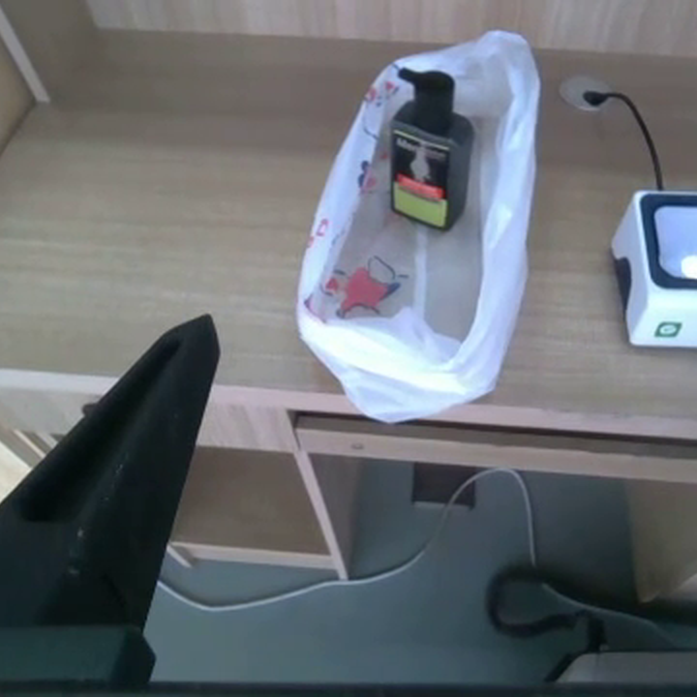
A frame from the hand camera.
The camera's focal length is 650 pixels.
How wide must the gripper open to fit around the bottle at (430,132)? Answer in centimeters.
It measures about 6.4 centimeters.
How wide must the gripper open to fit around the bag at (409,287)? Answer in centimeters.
It measures about 15.2 centimeters.
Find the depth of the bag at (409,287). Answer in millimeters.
Somewhere near 534 millimeters.
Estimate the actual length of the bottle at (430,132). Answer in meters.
I'd put the bottle at (430,132) at 0.127 meters.
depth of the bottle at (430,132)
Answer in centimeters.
It's 49.7 centimeters away.
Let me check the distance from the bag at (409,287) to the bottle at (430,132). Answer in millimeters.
My estimate is 122 millimeters.
